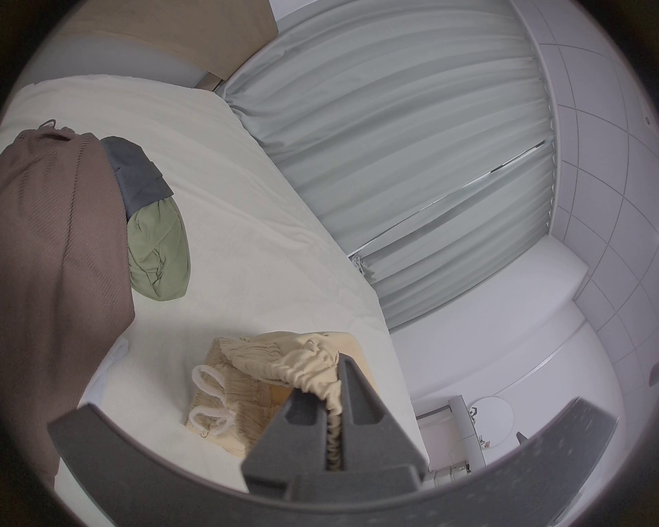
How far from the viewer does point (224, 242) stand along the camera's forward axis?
32.8 cm

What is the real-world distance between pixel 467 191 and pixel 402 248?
2.333ft

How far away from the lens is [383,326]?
130.0 centimetres

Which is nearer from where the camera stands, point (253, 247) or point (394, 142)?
point (253, 247)

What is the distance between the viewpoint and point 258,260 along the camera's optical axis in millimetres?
402

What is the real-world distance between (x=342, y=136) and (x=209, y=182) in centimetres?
86.5

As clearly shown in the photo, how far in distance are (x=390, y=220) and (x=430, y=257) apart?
60.4 cm

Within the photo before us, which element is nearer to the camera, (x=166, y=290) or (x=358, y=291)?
(x=166, y=290)

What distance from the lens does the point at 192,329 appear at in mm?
196

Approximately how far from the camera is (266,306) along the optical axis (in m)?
0.350

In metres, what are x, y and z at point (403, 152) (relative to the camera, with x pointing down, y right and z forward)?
(-0.698, 0.463, 0.952)

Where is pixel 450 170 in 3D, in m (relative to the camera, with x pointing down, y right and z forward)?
(-0.669, 0.866, 1.025)

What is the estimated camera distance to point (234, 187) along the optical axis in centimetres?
44.4

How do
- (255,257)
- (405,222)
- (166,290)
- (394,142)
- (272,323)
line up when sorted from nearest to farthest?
(166,290) → (272,323) → (255,257) → (394,142) → (405,222)

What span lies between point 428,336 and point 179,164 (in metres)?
2.481

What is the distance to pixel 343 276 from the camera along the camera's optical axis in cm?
99.1

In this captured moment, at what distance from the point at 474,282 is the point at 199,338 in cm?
246.4

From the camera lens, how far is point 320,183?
1.075 meters

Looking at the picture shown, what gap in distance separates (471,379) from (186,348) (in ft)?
8.520

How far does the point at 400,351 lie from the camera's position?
1.993m

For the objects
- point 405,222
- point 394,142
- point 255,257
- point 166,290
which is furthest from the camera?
point 405,222

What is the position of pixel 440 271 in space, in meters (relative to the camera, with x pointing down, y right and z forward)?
(0.079, 1.118, 1.614)
